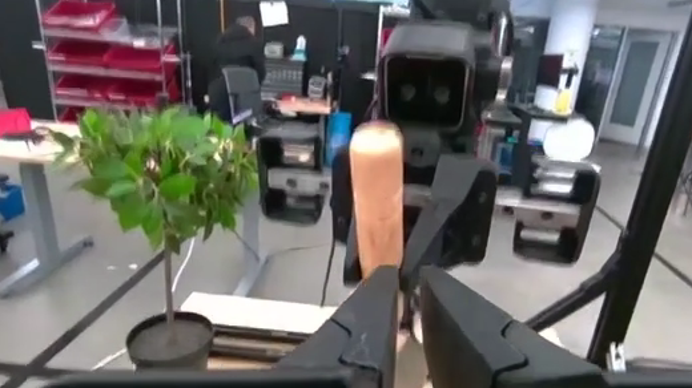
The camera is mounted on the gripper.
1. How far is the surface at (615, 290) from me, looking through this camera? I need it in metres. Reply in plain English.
Depth: 0.624 metres.
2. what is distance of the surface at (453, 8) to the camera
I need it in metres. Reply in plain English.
Roughly 0.264 metres.
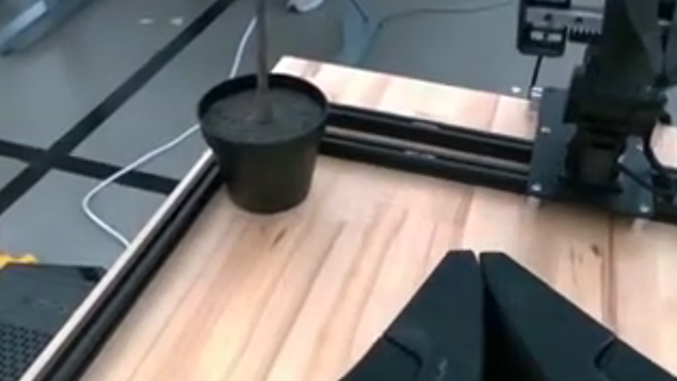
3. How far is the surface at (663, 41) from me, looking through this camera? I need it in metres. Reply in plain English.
Depth: 0.405 metres.
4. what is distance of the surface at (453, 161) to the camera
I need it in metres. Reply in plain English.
Roughly 0.727 metres.
